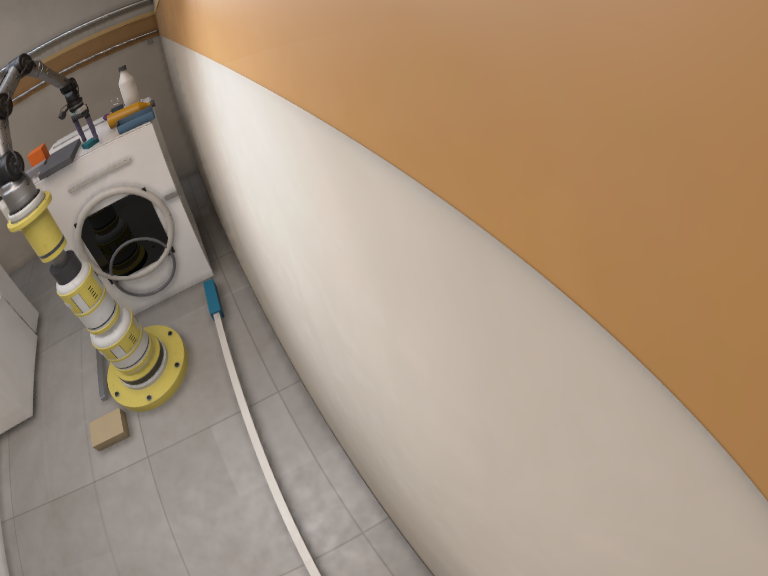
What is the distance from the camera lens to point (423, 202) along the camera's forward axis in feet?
0.353

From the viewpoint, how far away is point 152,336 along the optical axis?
1.315 metres

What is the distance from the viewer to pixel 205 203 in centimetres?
217.7

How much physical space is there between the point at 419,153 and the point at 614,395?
7.9cm

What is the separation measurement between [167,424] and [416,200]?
146.4cm

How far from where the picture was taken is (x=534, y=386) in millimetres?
97

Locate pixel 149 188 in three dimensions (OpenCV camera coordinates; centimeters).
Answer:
(-97.0, -41.1, 124.1)

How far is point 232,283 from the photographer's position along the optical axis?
166.5 cm

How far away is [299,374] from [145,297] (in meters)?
0.976

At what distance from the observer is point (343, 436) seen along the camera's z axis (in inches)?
32.15

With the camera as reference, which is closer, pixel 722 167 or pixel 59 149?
pixel 722 167

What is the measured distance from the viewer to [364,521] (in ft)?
3.150

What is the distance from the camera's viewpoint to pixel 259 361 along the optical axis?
1.368m

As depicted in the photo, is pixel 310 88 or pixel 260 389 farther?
pixel 260 389

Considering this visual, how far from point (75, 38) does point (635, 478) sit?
2.910 metres

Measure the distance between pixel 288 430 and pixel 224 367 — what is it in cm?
39.8

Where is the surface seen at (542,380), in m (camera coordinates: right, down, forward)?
(0.045, 0.026, 0.093)

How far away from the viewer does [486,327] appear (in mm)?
107

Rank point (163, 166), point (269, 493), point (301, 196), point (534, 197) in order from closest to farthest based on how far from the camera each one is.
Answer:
point (534, 197) → point (301, 196) → point (269, 493) → point (163, 166)

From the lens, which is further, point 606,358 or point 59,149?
point 59,149

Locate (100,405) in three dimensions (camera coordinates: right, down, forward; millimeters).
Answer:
(-1246, 517, 1190)

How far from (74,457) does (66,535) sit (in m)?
0.350

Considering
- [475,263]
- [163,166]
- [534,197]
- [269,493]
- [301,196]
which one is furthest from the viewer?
[163,166]
